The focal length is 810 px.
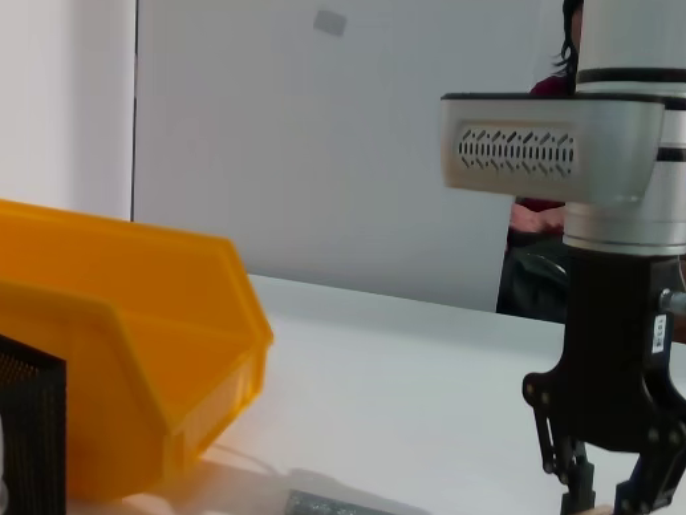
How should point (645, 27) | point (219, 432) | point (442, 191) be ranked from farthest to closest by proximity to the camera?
point (442, 191)
point (219, 432)
point (645, 27)

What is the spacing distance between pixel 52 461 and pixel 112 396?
0.197 ft

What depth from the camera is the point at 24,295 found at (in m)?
0.40

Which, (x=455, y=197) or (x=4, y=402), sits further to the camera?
(x=455, y=197)

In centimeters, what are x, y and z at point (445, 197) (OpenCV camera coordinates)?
(10.3, -6.1, 81.0)

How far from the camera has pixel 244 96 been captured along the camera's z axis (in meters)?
0.81

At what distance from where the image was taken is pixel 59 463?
1.168ft

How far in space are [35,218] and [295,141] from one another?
33.4cm

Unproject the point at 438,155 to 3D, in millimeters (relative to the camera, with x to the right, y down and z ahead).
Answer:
(95, -101, 799)

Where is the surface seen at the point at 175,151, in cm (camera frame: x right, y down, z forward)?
(-17.3, -11.0, 84.0)

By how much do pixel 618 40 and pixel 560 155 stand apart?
52 mm

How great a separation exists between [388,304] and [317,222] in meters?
0.12

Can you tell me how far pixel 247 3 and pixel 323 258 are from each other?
0.27 m

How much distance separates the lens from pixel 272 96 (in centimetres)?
80.8

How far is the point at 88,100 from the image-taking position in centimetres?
75.1

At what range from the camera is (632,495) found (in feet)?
1.19

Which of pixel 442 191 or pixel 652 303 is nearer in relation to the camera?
pixel 652 303

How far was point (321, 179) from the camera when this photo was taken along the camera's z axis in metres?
0.82

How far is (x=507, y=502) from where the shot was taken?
47.7 centimetres

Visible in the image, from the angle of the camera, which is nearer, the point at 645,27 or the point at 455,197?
the point at 645,27

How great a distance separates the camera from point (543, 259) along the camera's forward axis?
5.930ft

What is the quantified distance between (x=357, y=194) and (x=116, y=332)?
0.46 m

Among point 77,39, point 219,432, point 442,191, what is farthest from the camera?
point 442,191
